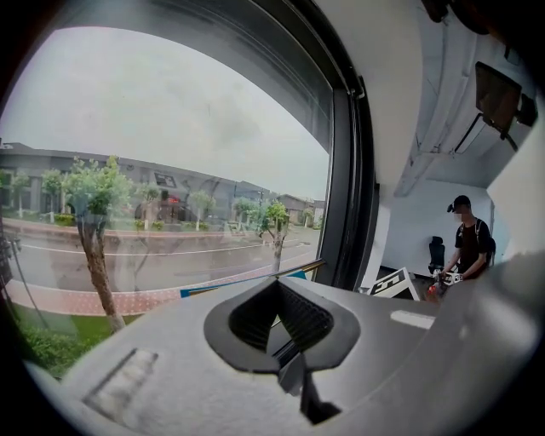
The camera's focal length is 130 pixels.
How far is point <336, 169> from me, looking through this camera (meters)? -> 0.348 meters
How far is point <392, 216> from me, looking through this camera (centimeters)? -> 206.6 centimeters
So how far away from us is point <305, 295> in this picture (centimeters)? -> 7.4 centimeters
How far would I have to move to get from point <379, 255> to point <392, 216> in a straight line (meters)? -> 0.837 meters
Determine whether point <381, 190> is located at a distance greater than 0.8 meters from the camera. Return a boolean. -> True
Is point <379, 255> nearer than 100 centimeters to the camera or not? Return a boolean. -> False
